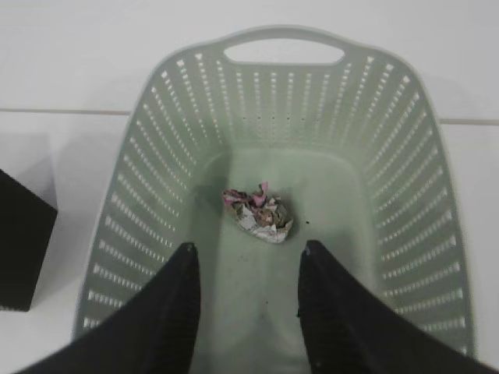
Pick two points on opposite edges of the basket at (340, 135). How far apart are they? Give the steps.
Real span ≈ 15.7 cm
Opposite edges: (100, 218), (451, 183)
Span in the image = √((451 − 100)² + (218 − 183)²) = 353 px
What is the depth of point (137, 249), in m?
0.205
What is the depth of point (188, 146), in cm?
25.8
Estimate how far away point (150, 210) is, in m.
0.221
